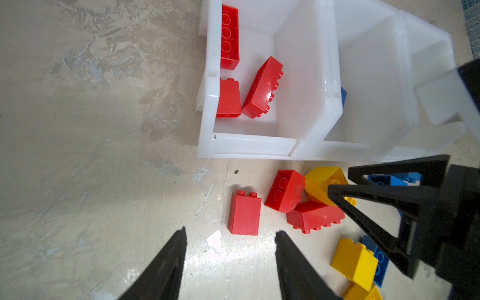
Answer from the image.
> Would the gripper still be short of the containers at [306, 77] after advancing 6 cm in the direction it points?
Yes.
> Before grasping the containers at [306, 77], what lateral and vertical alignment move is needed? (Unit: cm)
The move is 8.2 cm right and 6.7 cm up.
